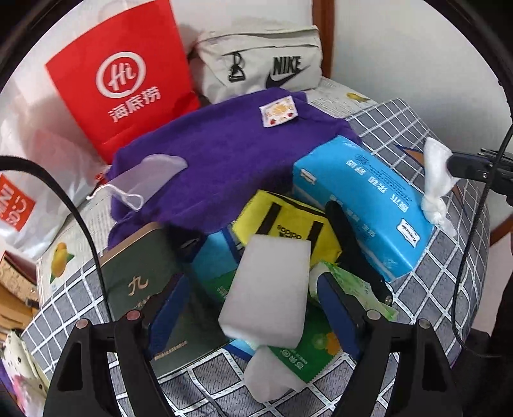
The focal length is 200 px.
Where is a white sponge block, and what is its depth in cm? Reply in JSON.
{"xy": [264, 307], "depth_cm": 11.2}
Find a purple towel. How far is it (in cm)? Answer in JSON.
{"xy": [234, 157], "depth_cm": 27.0}
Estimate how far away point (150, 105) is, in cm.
27.0
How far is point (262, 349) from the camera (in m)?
0.117
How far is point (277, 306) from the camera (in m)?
0.112
